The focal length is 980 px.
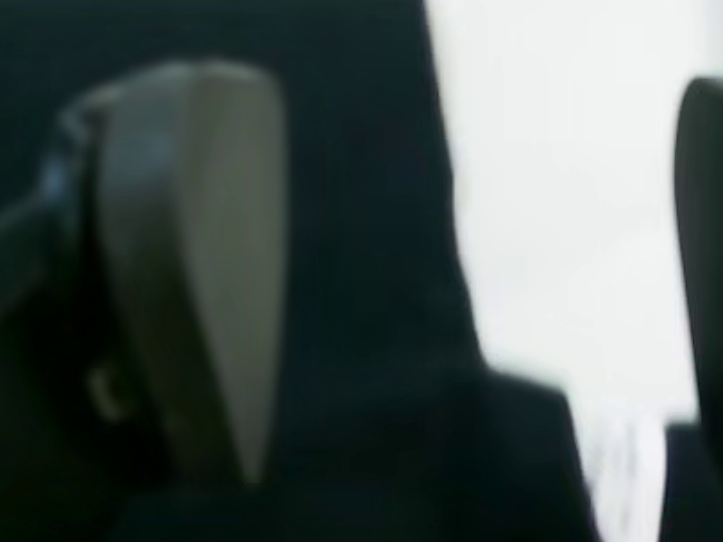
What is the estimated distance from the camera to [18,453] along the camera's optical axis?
8.0 cm

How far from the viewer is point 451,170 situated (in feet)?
0.77

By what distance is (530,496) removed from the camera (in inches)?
8.17

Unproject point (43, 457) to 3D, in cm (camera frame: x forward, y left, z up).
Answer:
(8.4, 2.5, -1.5)

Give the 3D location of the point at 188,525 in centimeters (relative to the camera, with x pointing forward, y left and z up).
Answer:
(20.4, 3.3, -5.0)

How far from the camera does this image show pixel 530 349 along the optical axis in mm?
222

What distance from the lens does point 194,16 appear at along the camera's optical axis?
0.799 feet

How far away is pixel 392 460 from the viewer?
0.684ft

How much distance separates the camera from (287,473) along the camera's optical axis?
0.676 ft

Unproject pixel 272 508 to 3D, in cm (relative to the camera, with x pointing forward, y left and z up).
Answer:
(20.2, 1.7, -4.7)

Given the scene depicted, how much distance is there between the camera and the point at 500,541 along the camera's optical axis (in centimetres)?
19.9

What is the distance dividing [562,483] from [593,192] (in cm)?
7.0

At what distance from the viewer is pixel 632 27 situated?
0.809 ft

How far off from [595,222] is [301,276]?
0.07 metres
